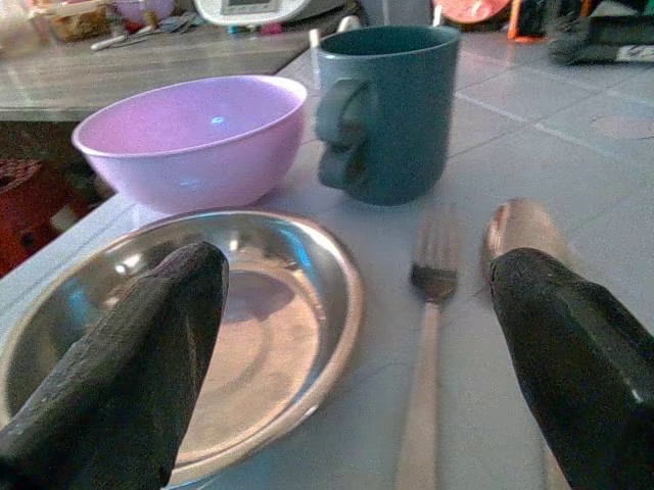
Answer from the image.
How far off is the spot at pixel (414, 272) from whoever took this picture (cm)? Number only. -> 20.1
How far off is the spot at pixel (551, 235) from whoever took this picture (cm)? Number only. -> 19.8
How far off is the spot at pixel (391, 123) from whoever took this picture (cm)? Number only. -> 20.6
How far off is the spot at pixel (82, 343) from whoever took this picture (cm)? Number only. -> 6.1
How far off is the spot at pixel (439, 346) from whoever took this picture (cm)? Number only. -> 16.9
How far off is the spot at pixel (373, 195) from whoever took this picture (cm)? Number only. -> 23.6
